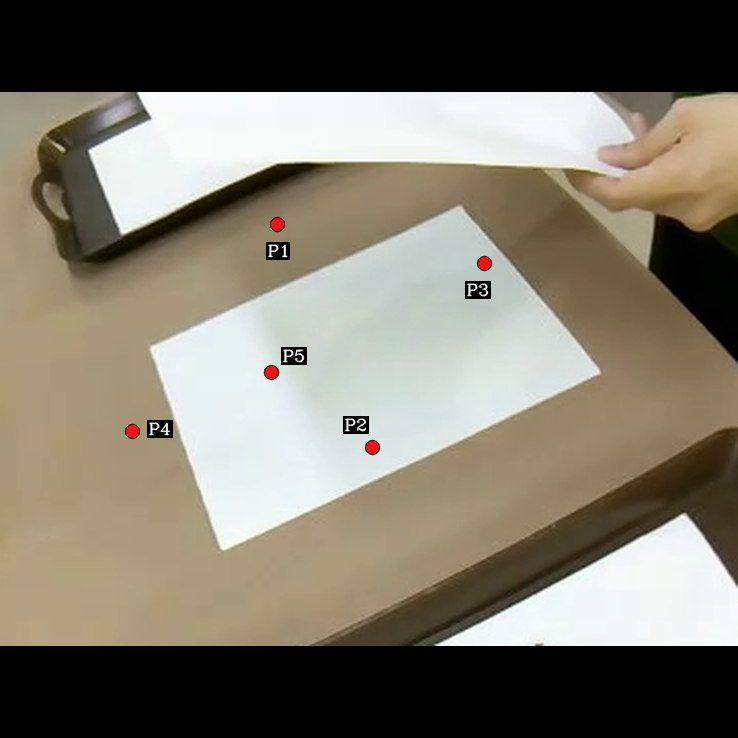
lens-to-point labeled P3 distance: 60 centimetres
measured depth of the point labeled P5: 56 centimetres
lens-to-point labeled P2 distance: 50 centimetres
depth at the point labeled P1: 67 centimetres
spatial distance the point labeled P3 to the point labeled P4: 31 centimetres
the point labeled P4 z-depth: 55 centimetres
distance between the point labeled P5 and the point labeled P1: 17 centimetres
